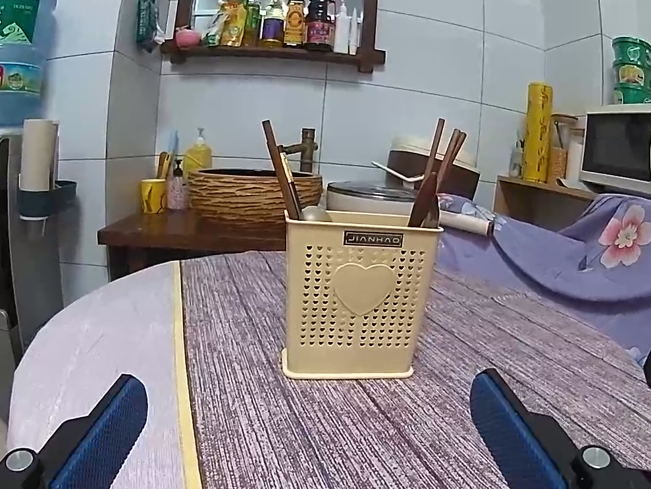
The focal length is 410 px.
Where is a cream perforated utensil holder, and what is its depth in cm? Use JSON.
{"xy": [361, 294], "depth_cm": 36.4}
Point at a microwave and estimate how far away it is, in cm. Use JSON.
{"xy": [640, 149], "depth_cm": 77.7}
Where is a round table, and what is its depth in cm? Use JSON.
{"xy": [376, 475], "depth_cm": 25.7}
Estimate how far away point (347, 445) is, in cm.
29.2
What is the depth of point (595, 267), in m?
0.777
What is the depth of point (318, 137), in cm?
137.6
